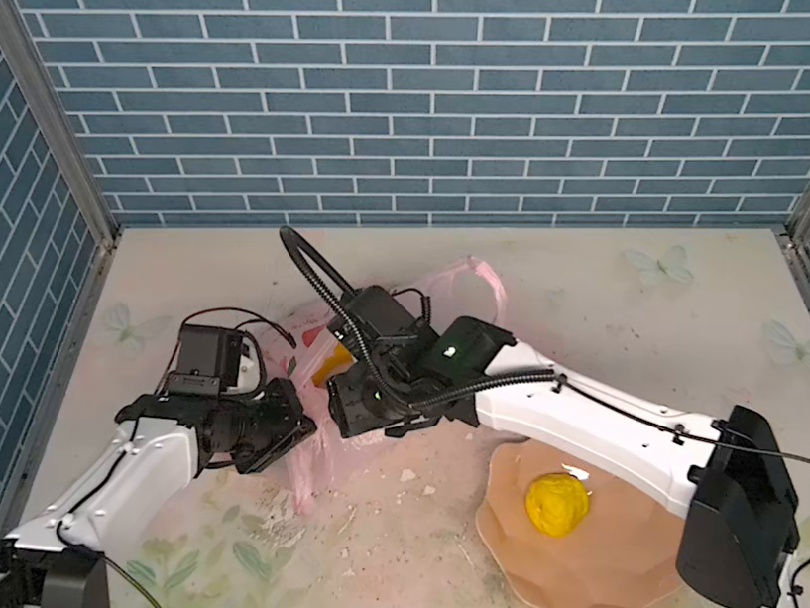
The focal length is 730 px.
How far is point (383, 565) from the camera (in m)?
0.876
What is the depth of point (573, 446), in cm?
56.0
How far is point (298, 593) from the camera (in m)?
0.857
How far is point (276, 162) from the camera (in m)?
1.164
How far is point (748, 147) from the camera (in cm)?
115.2
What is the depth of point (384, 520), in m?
0.913
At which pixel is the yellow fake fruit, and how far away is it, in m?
(560, 502), 0.864 m
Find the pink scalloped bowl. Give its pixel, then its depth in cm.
(527, 555), 88.1 cm
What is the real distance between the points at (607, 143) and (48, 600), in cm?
96.5
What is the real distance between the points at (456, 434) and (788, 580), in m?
0.493
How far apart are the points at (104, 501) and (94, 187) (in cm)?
80.9
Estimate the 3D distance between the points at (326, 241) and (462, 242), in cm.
23.3
